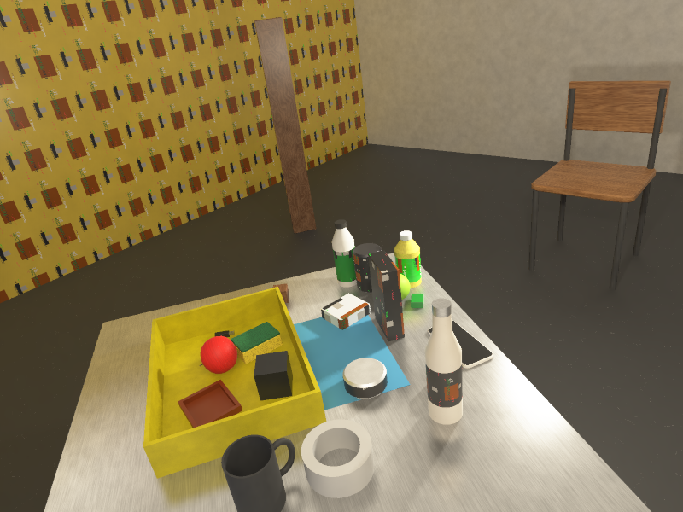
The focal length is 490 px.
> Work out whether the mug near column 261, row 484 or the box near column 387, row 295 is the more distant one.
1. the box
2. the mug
1.
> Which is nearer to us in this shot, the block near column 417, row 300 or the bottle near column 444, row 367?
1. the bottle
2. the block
1.
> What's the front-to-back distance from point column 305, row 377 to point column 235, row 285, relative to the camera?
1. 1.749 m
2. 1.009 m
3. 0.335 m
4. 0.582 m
1.
